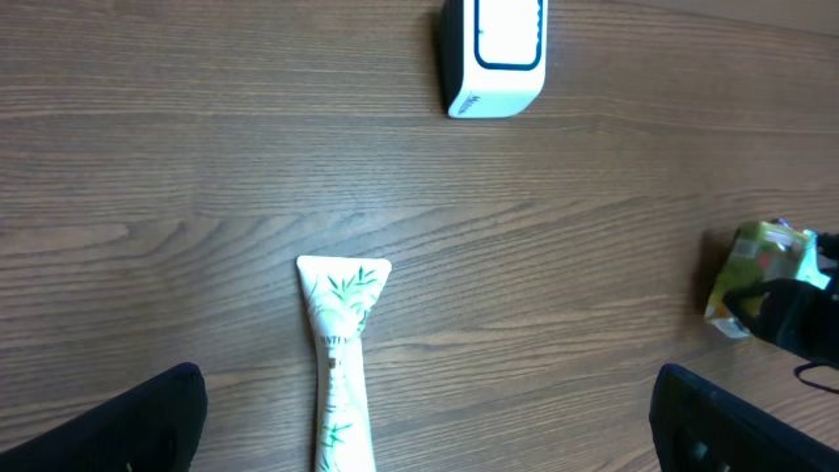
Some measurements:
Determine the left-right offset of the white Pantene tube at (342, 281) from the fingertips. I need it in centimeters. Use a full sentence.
To be in line with the white Pantene tube at (342, 281), the fingertips should slide 6.7 centimeters to the left.
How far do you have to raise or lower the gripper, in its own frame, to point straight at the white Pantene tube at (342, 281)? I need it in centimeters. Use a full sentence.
The TCP, moving up or down in gripper coordinates to center on the white Pantene tube at (342, 281), needs to go 11.9 centimeters down.
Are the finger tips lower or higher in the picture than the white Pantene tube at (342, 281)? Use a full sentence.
In the picture, the finger tips appear lower than the white Pantene tube at (342, 281).
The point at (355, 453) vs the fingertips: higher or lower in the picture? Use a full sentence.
The point at (355, 453) is lower in the picture.
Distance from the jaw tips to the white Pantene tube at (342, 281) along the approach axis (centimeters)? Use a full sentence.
The forward offset of the white Pantene tube at (342, 281) from the gripper's fingertips along the approach axis is 23.5 centimeters.
